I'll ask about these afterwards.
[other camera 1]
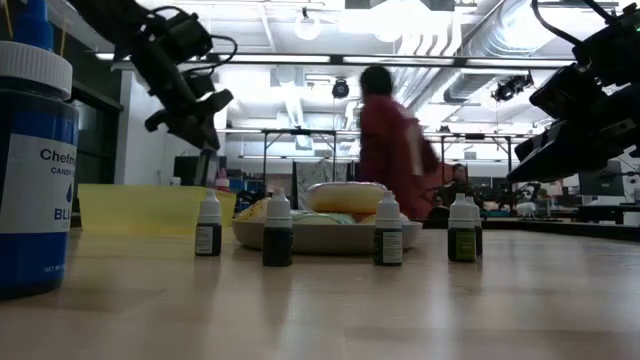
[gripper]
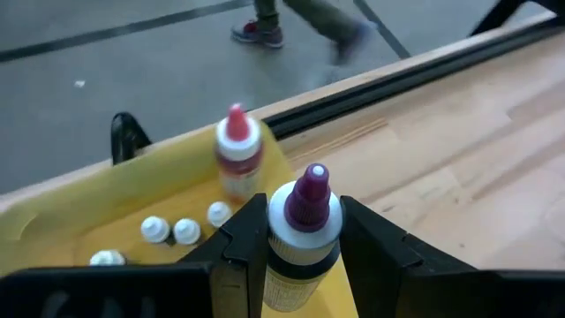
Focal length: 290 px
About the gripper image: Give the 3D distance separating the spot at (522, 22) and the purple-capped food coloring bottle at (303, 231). Best guess: 50.5 centimeters.
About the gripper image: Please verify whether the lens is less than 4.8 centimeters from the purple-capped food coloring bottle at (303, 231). Nope.
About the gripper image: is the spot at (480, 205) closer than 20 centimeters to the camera Nope.
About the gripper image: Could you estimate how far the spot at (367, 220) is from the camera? It's roughly 8.5 centimeters from the lens.
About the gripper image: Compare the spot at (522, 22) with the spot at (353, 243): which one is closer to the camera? Going with the spot at (353, 243).
